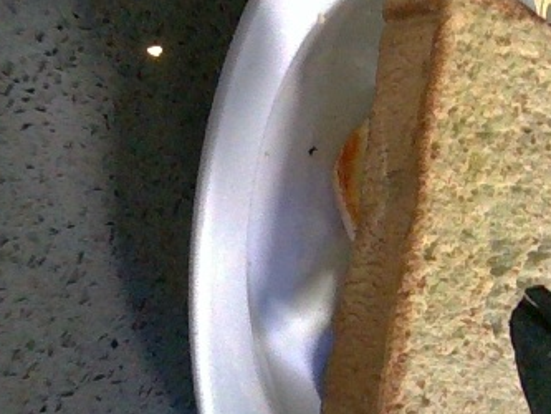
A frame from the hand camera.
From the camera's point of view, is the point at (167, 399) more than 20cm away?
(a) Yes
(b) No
b
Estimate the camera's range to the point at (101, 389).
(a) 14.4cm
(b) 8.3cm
a
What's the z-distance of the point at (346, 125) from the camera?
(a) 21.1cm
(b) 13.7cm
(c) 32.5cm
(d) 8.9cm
a
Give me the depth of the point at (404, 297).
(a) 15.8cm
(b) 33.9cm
a
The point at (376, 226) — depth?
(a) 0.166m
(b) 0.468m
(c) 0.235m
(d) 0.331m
a
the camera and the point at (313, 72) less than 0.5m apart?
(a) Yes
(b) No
a
